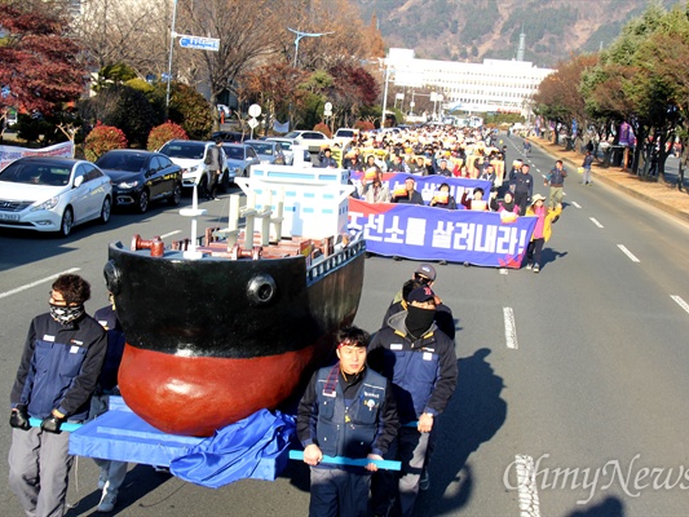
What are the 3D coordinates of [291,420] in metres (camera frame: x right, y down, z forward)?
(-0.34, 1.05, 5.63)

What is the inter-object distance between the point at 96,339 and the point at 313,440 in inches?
58.6

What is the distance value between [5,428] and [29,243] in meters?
10.3

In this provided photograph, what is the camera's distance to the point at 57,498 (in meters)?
5.36

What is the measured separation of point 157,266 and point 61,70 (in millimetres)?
20448

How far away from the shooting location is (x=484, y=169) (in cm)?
2890

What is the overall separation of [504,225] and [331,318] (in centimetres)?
1134

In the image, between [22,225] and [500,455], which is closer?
[500,455]

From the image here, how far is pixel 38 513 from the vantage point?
539 centimetres

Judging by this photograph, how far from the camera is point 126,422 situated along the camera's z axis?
5532 mm

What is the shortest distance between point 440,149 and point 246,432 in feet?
106

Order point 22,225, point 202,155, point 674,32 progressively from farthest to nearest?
point 674,32
point 202,155
point 22,225

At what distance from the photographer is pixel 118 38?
43969mm

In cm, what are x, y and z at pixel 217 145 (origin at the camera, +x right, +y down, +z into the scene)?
(-393, -351, 2697)

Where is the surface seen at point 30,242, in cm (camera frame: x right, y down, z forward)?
(-618, -32, 1707)

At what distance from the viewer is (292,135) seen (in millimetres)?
54561

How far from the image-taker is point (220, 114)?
5938cm

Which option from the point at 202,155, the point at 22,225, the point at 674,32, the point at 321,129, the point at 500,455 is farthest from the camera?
the point at 321,129

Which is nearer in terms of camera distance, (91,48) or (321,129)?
(91,48)

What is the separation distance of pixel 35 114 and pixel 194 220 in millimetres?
27518

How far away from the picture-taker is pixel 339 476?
511 centimetres

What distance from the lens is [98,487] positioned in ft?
20.8

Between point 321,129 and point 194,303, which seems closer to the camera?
point 194,303
